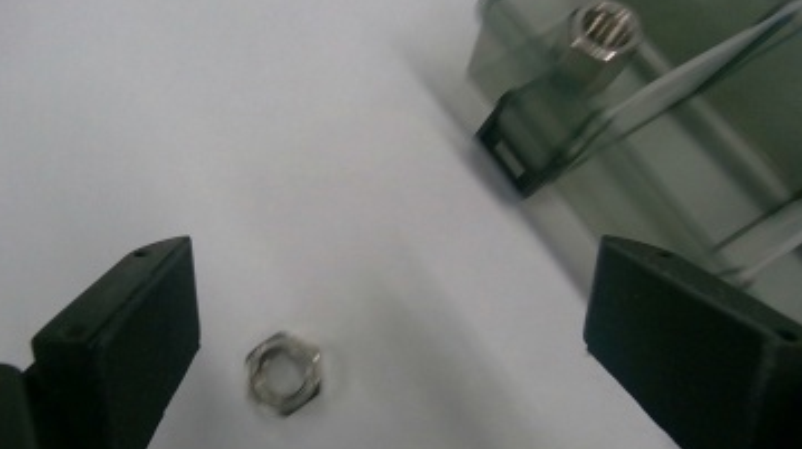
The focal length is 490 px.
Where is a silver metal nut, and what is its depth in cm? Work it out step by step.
Position in the image: (284, 376)
Endpoints: (283, 333), (283, 414)
Size in the image = 414 - 333 = 81 px
Actual size ≈ 2.2 cm
Depth = focal length · actual size / size in the image = 490 · 2.2 / 81 = 13.3 cm
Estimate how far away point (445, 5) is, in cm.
18.1
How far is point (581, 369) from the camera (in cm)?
14.4
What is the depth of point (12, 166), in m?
0.167
